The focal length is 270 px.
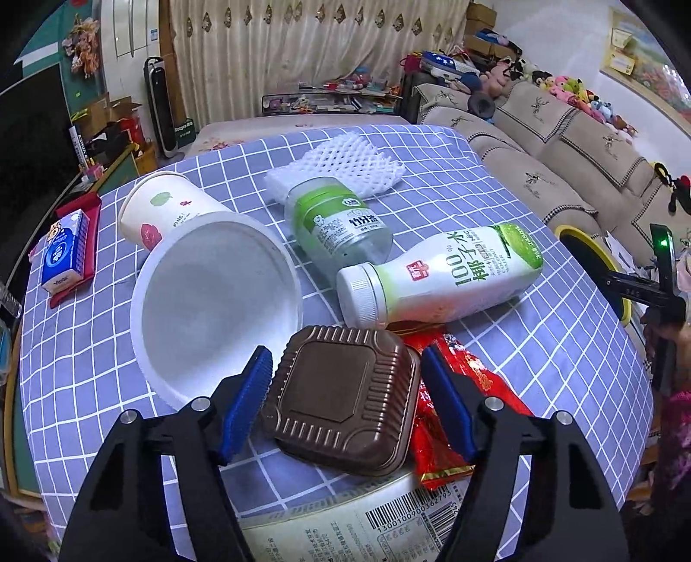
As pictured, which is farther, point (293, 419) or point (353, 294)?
point (353, 294)

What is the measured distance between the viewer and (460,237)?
0.155 metres

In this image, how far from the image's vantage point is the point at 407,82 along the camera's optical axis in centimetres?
191.0

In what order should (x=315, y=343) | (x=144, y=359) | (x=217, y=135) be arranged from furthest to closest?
(x=217, y=135)
(x=315, y=343)
(x=144, y=359)

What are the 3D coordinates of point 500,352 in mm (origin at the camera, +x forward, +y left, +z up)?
(163, -113, -48)

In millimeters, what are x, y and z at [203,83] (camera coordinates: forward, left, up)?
(1667, 1302, 1876)

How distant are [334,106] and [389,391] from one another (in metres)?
2.451

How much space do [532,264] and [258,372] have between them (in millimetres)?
180

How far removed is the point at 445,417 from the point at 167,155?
2.405 metres

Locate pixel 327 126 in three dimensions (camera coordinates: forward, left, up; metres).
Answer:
(1.724, 0.118, 1.177)

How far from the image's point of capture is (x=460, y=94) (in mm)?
1582

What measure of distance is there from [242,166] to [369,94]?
92.28 inches

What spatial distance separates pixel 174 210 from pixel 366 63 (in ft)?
9.262

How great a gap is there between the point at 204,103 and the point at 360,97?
147.6cm

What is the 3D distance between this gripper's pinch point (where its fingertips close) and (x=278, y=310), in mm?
42

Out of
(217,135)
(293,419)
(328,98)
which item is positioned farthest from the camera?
(328,98)

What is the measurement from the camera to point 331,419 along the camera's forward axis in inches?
3.69

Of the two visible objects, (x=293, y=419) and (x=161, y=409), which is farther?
(x=161, y=409)

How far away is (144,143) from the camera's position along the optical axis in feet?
4.626

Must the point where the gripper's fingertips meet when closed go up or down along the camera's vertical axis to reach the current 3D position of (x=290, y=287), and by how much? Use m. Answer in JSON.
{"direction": "up", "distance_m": 0.034}

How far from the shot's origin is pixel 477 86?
1544 mm

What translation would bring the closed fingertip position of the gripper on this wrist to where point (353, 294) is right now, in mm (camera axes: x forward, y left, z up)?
(6, -6, 30)

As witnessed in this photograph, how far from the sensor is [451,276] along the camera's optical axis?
0.140m

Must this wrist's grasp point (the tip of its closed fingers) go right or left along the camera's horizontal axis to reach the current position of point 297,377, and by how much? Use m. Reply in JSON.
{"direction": "left", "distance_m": 0.020}

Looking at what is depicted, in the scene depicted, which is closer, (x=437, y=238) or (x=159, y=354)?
(x=159, y=354)

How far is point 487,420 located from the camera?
6.4 cm

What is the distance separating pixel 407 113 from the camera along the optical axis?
1963 mm
